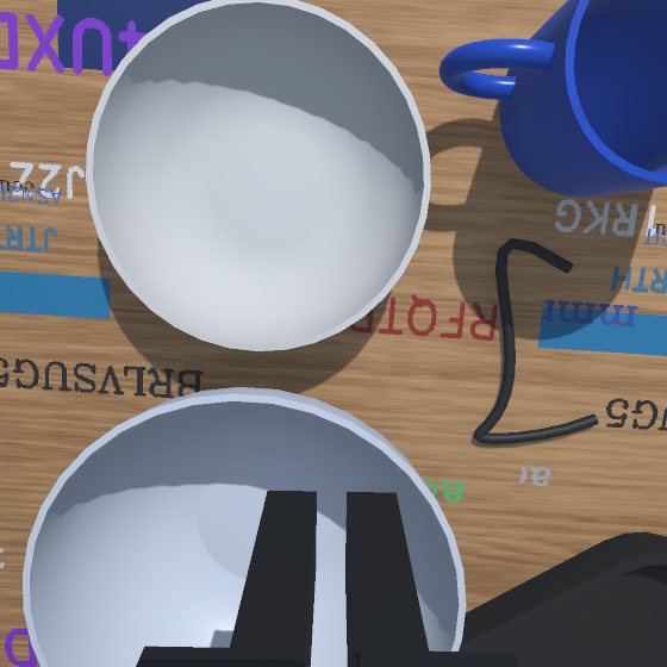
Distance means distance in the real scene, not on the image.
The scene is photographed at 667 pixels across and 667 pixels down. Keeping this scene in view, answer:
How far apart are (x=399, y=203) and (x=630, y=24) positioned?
0.14 meters

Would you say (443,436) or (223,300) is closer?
(223,300)

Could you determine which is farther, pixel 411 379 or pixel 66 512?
pixel 411 379

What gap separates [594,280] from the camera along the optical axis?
0.941 feet

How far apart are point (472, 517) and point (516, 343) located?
9.9 cm

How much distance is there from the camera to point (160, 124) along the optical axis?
0.26 metres

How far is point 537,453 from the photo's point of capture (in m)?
0.30

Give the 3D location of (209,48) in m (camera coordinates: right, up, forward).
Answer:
(-0.055, 0.125, 0.249)

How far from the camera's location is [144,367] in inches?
11.69

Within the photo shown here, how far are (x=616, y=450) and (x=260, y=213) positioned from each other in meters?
0.22

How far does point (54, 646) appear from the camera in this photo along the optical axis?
0.25 meters

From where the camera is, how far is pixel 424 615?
267 mm

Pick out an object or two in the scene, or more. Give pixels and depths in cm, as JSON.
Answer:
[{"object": "mug", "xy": [604, 86], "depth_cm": 26.7}, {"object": "bowl", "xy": [194, 521], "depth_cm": 30.7}]

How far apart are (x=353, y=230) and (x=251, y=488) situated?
0.15 m

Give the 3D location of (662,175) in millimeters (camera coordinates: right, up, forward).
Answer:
(116, 56, 200)

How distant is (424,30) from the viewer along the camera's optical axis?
26.7 centimetres

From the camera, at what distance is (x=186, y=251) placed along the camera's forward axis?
10.88 inches

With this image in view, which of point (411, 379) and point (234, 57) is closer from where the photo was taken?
point (234, 57)
